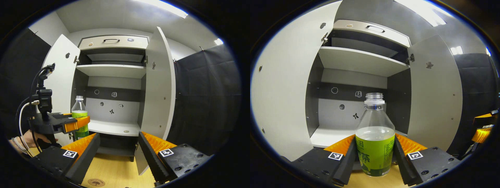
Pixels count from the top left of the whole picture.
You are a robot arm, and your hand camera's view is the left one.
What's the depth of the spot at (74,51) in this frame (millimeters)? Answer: 397 millimeters, roughly.
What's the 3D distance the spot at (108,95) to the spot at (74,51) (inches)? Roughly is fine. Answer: Straight line: 19 inches.
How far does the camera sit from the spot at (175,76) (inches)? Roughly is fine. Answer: Maybe 43 inches.
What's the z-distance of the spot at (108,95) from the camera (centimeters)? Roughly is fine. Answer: It's about 69 centimeters away.
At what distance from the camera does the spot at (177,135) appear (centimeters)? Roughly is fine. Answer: Looks like 81 centimeters.
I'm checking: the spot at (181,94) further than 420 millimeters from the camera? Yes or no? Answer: Yes.
